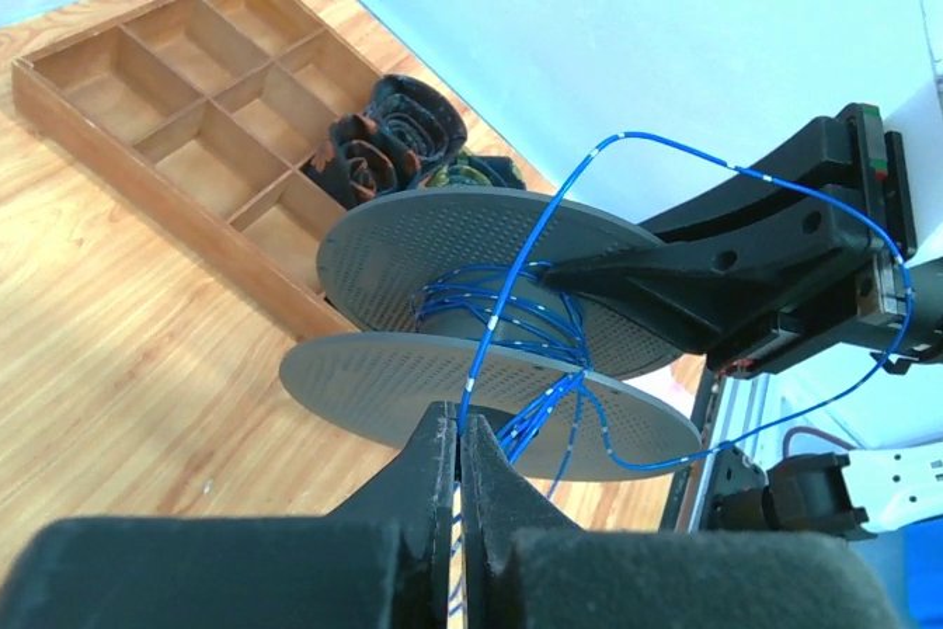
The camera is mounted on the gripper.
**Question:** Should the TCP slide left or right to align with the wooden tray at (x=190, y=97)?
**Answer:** left

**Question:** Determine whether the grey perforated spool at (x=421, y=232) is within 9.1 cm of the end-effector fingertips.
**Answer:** no

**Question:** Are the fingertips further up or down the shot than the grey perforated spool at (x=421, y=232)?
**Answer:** down

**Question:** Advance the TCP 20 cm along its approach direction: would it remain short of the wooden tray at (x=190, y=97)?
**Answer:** yes

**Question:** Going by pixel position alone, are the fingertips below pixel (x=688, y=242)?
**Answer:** yes

